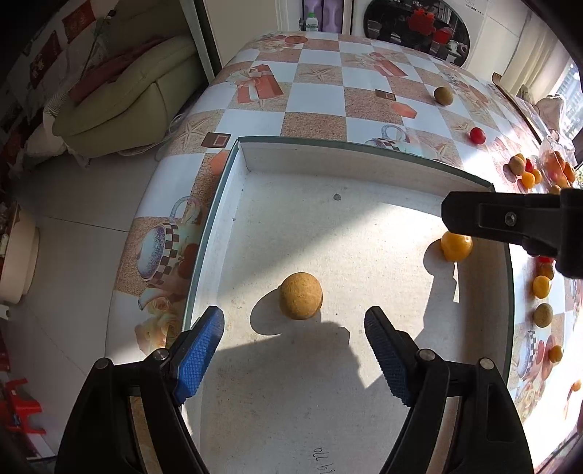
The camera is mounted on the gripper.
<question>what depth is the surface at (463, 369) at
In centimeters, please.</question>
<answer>5.8</answer>
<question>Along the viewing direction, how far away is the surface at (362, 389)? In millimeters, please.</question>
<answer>117</answer>
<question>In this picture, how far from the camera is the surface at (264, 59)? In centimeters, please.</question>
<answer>24.5</answer>
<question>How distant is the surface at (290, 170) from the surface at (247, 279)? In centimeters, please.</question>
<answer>8.9</answer>
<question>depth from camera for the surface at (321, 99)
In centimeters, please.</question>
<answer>20.8</answer>
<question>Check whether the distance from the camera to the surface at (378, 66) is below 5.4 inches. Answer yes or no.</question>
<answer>no</answer>
